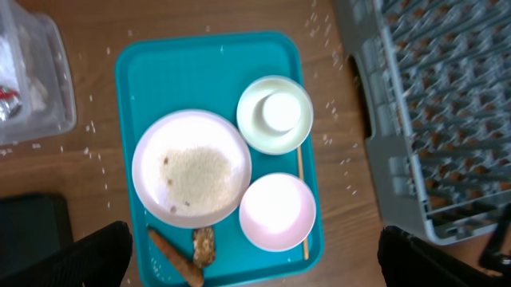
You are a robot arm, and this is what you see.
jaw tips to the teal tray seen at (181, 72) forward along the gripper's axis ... 14.6 inches.
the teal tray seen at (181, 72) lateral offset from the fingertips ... 4.9 inches left.
